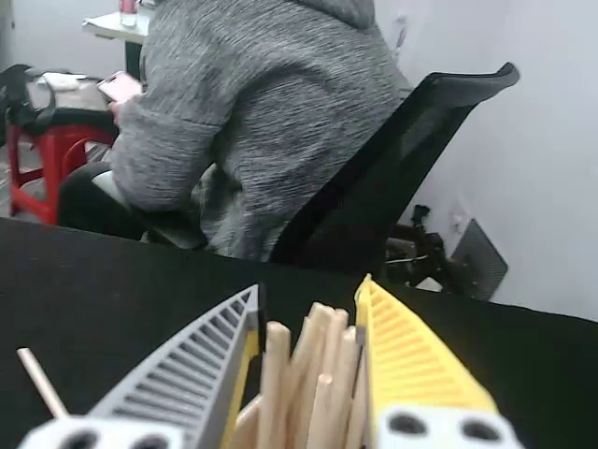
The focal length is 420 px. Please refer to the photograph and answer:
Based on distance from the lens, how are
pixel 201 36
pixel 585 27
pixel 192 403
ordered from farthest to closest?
pixel 585 27
pixel 201 36
pixel 192 403

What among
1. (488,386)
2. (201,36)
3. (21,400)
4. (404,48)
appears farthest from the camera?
(404,48)

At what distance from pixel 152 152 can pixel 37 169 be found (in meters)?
1.261

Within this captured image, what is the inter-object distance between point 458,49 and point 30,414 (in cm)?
172.3

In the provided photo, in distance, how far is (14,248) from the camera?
1.397 ft

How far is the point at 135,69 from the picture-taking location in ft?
5.051

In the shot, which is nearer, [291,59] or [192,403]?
[192,403]

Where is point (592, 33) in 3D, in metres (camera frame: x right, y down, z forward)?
(0.795, -0.487, 1.101)

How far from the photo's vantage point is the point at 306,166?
54.7 centimetres

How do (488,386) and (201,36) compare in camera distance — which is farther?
(201,36)

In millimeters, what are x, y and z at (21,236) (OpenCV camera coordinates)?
(-276, 17, 442)

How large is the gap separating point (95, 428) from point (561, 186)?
4.451ft

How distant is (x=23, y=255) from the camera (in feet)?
1.382

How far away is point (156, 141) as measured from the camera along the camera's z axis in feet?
1.777

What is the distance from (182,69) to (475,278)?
4.406 feet

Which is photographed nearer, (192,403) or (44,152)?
(192,403)

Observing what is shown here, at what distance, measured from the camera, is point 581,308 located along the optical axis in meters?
1.063

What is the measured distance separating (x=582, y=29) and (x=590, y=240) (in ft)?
1.874

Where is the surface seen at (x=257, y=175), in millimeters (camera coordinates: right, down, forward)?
(-41, -57, 551)

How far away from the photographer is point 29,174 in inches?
61.04

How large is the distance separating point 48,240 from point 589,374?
22.72 inches

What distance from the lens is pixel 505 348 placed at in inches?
17.56

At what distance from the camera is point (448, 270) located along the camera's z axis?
1650 millimetres
